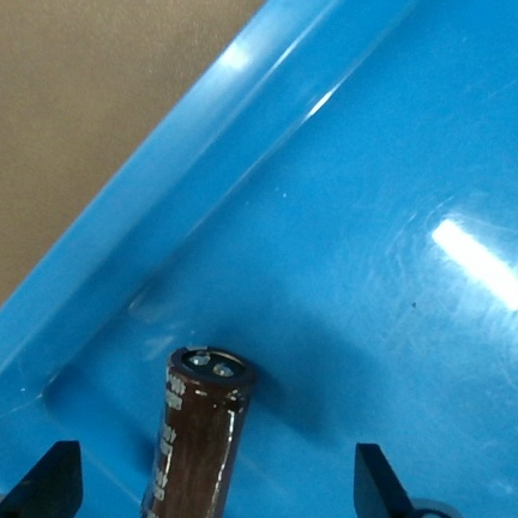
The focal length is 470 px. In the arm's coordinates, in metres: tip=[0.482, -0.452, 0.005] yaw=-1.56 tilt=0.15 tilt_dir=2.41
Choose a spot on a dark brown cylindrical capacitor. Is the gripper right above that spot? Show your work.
Dark brown cylindrical capacitor: at (210, 383)
Going straight down, the gripper lands at: (218, 468)
Gap right in the picture ~ 0.002 m
Gap up in the picture ~ 0.040 m
Picture right, in the arm's axes = (cos(yaw), sin(yaw)) = (cos(-1.56), sin(-1.56)) = (0.011, -1.000)
Picture up, in the arm's axes = (-sin(yaw), cos(yaw)) = (1.000, 0.011)
Move = gap right * picture right + gap up * picture up = 0.002 * (0.011, -1.000) + 0.040 * (1.000, 0.011) = (0.040, -0.002) m
New position = tip + move = (0.482, -0.452) + (0.040, -0.002) = (0.522, -0.454) m
Distance to move = sqrt(0.040**2 + (-0.002)**2) = 0.040 m
Lined up (within 0.02 m)? 0.040 >= 0.02, so no
